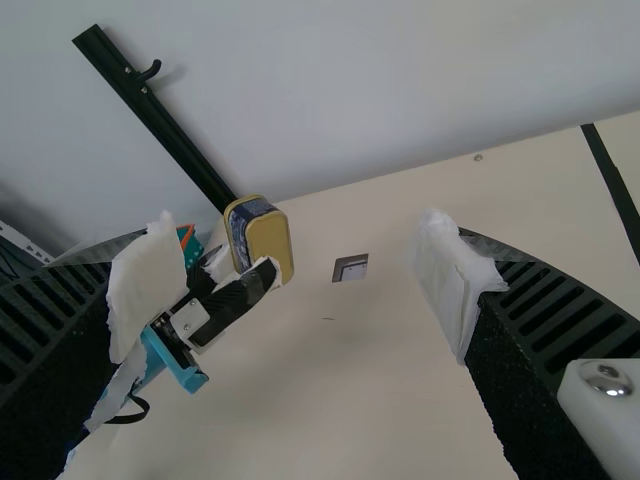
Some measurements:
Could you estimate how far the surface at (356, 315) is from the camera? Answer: 59.4cm
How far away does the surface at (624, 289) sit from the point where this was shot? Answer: 44.3cm
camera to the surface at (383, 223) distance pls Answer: 69.5cm
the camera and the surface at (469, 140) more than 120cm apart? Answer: no
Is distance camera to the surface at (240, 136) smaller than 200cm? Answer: yes
